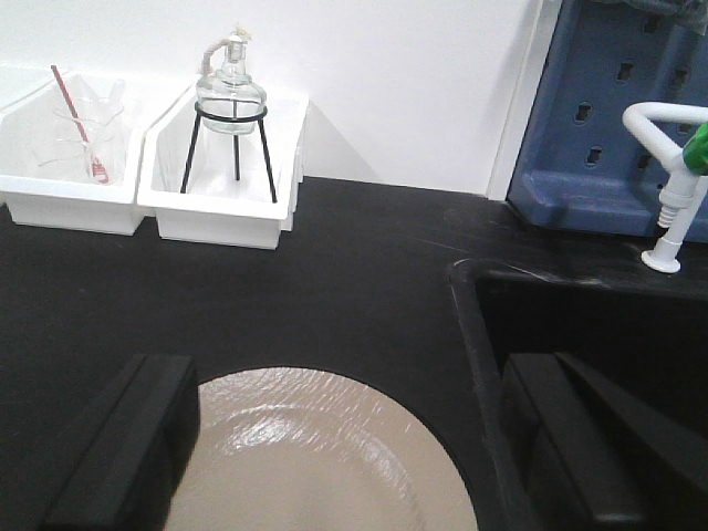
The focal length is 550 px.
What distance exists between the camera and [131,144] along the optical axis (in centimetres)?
57.0

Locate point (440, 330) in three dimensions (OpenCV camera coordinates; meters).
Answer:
(0.085, 0.077, 0.527)

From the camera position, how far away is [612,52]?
661 millimetres

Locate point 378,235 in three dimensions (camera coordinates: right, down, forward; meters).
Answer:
(0.032, -0.019, 0.670)

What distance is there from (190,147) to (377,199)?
0.260 metres

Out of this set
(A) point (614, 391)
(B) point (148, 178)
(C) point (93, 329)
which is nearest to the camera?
(A) point (614, 391)

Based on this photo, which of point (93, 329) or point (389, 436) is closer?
point (389, 436)

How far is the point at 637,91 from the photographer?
685 mm

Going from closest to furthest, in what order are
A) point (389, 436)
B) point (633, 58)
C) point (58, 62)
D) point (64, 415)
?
point (389, 436) < point (64, 415) < point (633, 58) < point (58, 62)

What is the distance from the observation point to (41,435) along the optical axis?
38.6cm

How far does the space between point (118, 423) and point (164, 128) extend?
0.555m

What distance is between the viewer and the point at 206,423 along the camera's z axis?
361 millimetres

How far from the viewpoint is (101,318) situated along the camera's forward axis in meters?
0.493

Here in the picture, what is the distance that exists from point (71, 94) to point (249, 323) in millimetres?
402

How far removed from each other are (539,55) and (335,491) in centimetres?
57.8

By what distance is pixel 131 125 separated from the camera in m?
0.721

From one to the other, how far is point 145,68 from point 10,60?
0.177 metres

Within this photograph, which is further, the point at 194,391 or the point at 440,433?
the point at 440,433

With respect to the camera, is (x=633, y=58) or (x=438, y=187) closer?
(x=633, y=58)

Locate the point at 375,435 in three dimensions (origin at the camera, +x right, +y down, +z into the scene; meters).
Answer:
(0.015, 0.123, 0.363)

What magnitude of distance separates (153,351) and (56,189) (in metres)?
0.223

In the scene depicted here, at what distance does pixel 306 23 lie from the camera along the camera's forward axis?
0.688 m

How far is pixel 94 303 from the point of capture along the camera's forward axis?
50.7cm
